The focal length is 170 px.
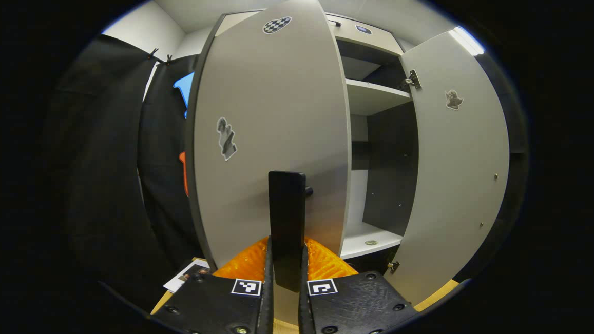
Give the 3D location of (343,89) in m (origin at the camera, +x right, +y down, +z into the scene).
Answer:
(0.046, -0.084, 0.137)

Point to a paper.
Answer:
[183, 275]

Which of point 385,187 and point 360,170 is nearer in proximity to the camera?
point 385,187

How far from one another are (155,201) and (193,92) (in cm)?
72.1

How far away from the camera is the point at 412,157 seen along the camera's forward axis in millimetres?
338

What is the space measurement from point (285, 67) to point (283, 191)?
5.71 inches

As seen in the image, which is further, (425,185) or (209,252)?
(425,185)

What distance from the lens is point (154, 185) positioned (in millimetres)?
565

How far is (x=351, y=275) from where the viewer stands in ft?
0.213

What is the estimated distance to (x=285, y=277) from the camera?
114 mm

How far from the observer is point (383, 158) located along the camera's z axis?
47.0cm

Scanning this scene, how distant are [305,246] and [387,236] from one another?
0.401m

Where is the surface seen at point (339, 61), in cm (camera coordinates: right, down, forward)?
(4.6, -12.3, 13.4)

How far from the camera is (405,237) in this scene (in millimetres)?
320

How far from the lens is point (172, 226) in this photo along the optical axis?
59.5 centimetres

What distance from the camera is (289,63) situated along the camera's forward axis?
146mm

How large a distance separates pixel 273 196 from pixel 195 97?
221 mm
